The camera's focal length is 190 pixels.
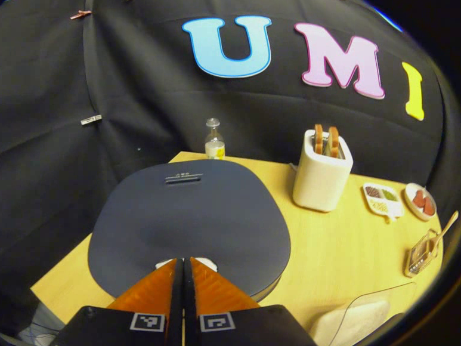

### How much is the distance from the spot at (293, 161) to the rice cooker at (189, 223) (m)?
0.659 m

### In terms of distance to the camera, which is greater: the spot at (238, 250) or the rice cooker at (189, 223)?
the rice cooker at (189, 223)

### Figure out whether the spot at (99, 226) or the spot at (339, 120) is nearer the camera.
the spot at (99, 226)

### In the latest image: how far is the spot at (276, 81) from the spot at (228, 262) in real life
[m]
0.665 m

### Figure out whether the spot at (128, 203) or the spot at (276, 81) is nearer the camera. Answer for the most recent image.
the spot at (128, 203)

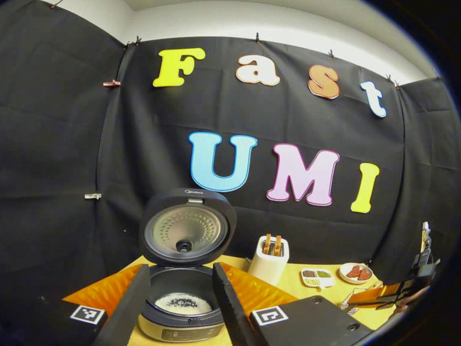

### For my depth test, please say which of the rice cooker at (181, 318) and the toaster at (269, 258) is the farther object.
the toaster

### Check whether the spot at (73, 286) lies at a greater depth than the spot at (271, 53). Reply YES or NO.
NO

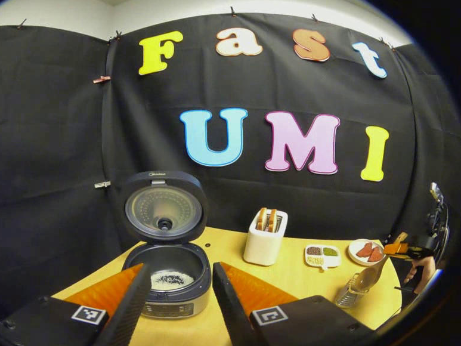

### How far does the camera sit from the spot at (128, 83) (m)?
0.918 m

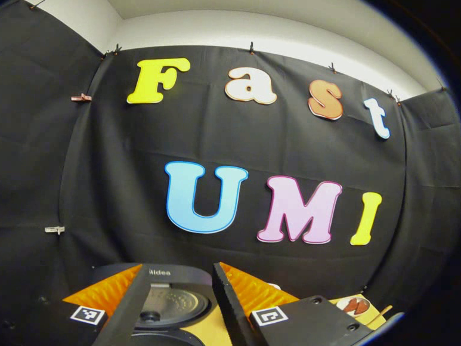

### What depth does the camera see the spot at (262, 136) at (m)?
0.790 m

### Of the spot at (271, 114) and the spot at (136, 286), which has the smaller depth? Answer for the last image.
the spot at (136, 286)

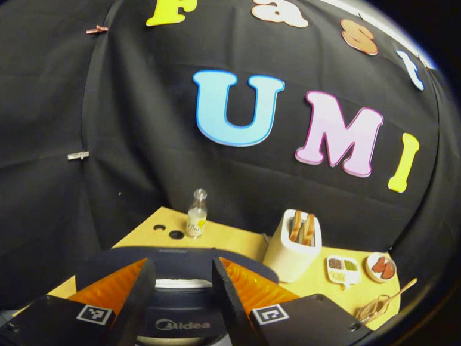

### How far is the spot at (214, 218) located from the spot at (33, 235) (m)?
0.813 m

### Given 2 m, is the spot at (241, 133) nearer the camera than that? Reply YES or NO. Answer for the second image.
YES

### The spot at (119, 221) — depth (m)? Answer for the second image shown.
0.932 m

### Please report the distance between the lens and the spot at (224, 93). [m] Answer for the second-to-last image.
0.811 m

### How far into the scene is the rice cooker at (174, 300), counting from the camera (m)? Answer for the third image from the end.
0.302 m

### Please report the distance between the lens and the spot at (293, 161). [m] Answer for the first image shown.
0.768 m

